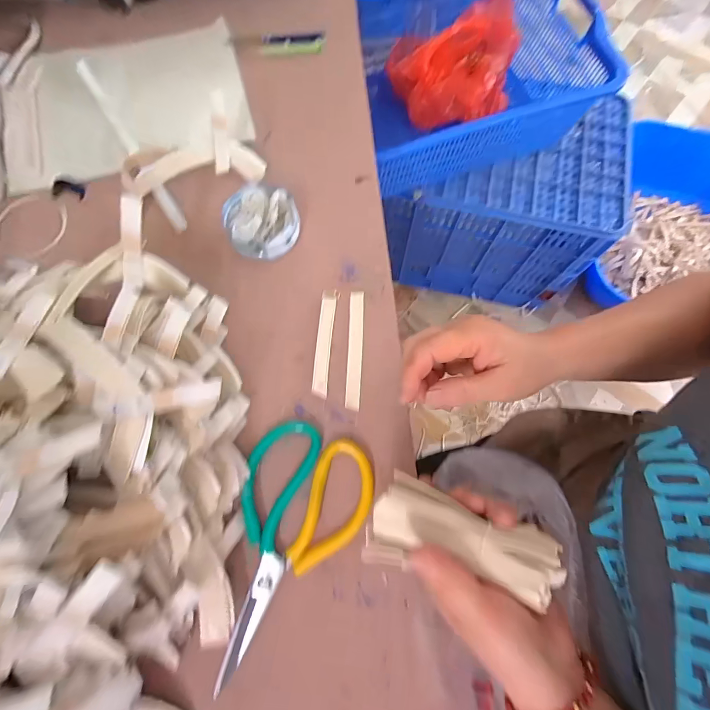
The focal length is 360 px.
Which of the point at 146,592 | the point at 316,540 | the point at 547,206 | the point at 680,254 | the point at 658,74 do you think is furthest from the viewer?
the point at 658,74

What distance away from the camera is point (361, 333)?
0.35 meters

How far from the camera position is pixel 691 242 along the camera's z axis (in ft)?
3.56

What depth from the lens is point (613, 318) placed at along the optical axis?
1.018ft

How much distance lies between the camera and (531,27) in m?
0.76

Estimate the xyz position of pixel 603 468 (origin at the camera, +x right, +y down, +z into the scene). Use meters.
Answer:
(0.235, 0.107, 0.345)

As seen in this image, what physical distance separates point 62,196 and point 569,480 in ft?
1.92

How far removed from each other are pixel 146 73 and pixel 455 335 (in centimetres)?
46.4

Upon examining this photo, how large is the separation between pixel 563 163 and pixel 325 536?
2.950 ft

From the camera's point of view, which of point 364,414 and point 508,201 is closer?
point 364,414

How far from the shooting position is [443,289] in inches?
43.37

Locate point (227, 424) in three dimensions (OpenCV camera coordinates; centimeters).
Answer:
(-10.2, 5.5, 29.0)

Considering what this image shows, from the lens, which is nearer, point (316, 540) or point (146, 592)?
point (146, 592)

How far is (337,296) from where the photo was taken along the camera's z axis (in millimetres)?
350

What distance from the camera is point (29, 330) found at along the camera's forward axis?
252 millimetres

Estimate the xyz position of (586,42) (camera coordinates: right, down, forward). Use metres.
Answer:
(0.437, -0.591, 0.690)

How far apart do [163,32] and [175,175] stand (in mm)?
251

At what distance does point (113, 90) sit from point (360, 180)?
0.30 meters

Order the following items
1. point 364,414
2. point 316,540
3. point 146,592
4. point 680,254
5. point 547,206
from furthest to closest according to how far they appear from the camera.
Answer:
point 680,254
point 547,206
point 364,414
point 316,540
point 146,592

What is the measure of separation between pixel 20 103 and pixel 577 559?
26.67 inches

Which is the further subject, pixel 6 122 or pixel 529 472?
pixel 6 122

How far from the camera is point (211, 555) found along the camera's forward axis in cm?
26.2

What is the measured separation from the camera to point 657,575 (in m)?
0.20
